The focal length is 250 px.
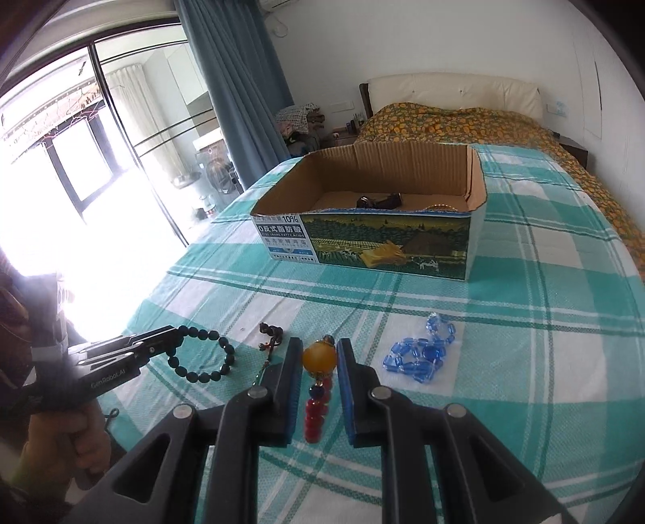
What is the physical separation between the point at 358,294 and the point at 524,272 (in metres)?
0.202

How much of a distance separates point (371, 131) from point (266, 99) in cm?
113.1

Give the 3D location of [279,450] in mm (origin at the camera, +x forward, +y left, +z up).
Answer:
(170, 32, -143)

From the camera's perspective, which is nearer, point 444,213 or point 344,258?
point 444,213

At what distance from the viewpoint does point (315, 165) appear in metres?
0.431

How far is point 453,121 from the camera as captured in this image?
1.439 m

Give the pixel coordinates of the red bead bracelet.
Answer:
[317, 415]

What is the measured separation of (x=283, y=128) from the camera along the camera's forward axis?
1.968 m

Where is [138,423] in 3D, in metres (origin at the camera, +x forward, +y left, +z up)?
(0.212, 0.228, -0.184)

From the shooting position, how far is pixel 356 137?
2153mm

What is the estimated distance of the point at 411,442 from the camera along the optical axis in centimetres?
5.1

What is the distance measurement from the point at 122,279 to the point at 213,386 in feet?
8.794

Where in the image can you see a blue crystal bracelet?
(421, 351)

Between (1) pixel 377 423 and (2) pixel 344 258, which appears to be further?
(2) pixel 344 258

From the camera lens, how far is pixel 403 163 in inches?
14.02

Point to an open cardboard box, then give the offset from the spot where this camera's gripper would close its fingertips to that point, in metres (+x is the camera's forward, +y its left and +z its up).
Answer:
(365, 238), offset (0.131, -0.050, 0.080)

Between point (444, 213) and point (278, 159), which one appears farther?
point (278, 159)

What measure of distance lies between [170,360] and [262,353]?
3.86 inches

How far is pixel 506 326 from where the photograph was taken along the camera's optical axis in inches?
7.18

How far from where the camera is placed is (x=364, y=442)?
62 millimetres
